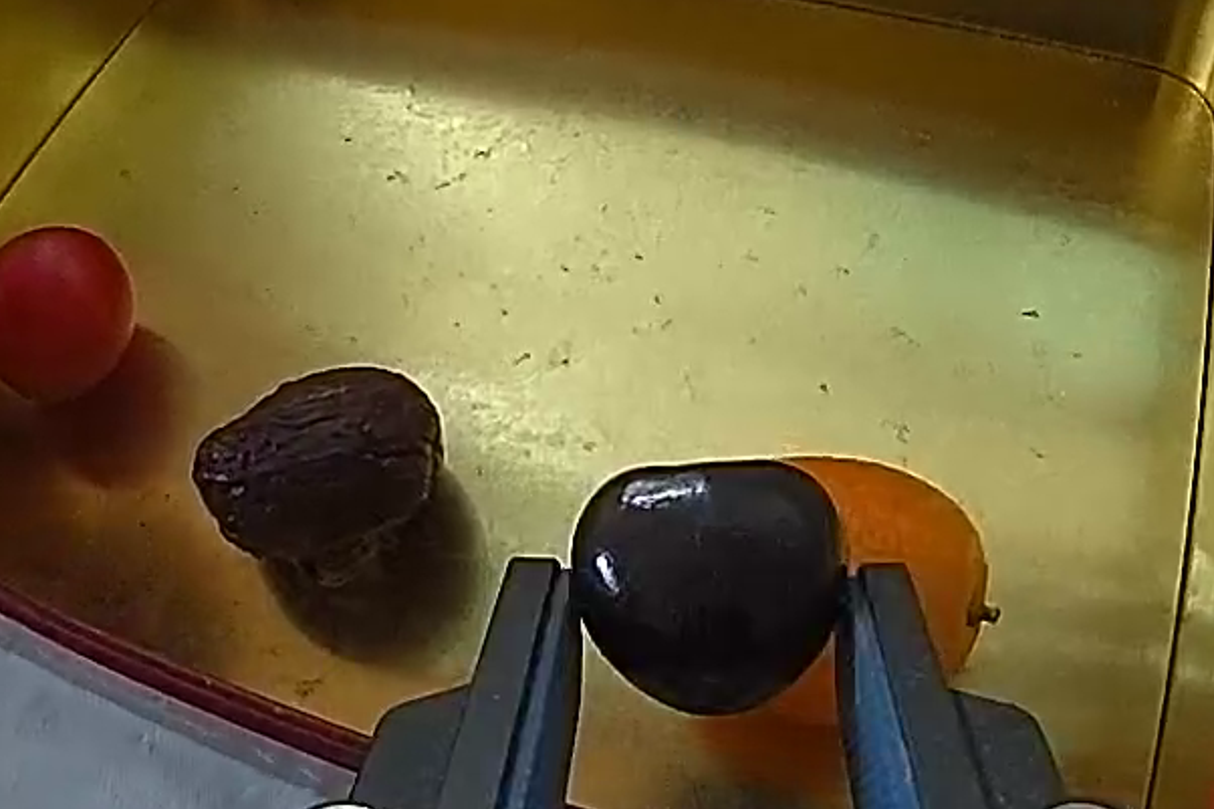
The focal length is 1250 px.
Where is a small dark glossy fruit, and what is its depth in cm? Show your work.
Pixel: (704, 573)
Edges: (578, 600), (841, 578)
Apparent span = √((841 − 578)² + (600 − 578)²) = 264 px
Physical span ≈ 2.5 cm
Distance = focal length × physical span / apparent span = 1250 × 2.5 / 264 = 11.8 cm
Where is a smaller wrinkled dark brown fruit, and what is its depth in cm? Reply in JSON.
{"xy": [333, 456], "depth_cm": 16.3}
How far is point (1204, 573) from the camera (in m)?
0.169
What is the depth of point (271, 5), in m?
0.265
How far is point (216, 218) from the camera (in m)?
0.227
